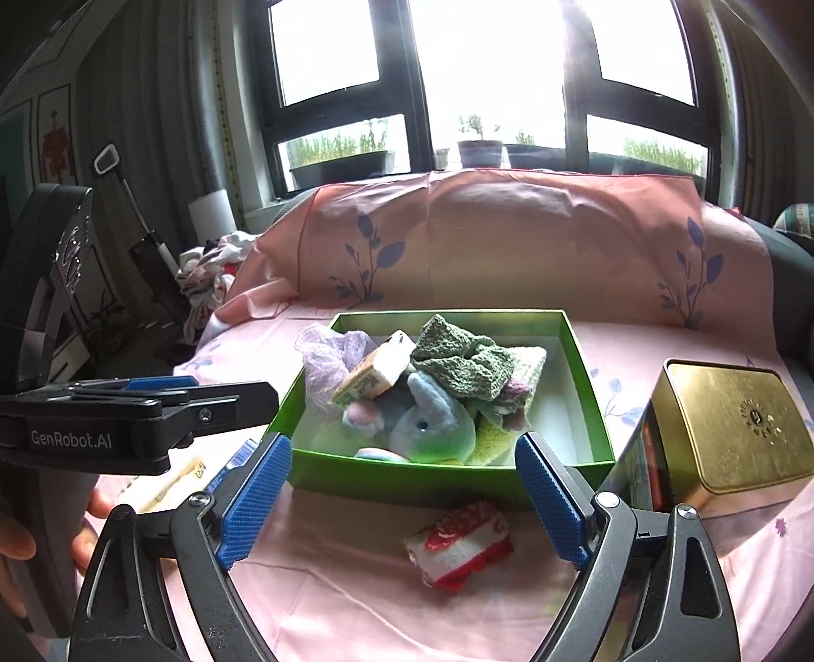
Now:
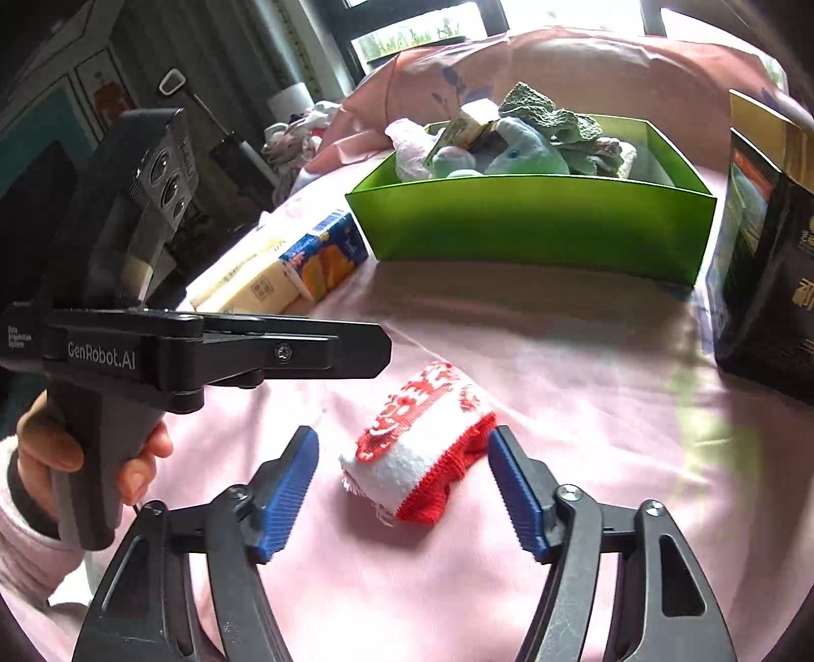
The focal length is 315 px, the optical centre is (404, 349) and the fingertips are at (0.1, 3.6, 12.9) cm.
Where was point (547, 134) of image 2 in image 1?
[458, 395]
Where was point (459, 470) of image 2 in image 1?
out of view
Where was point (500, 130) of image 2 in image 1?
[411, 387]
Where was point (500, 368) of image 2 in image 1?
[411, 615]
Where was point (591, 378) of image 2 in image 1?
[482, 616]
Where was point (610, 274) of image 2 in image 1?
[505, 514]
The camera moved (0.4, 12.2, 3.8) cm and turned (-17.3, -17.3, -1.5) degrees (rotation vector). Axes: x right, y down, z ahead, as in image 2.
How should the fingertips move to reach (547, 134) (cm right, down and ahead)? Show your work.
Same point in image 1: (458, 395)
Lens distortion: too large to triangulate
Estimated depth ~ 16.8 cm
Right of the camera ~ 10.2 cm
Down from the camera ~ -15.3 cm
From the fingertips = (right, down, depth) - fingertips = (10.2, -15.3, 16.8) - (0.1, 3.6, 12.9) = (10.1, -18.9, 3.9) cm
Between the fingers? no
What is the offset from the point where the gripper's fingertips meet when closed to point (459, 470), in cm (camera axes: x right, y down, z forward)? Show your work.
Same point in image 1: out of view, so can't triangulate
Estimated depth ~ 12.2 cm
Right of the camera ~ 2.3 cm
Down from the camera ~ 5.0 cm
From the fingertips = (right, down, depth) - fingertips = (2.3, 5.0, 12.2) - (0.1, 3.6, 12.9) = (2.2, 1.4, -0.7) cm
Between the fingers? maybe
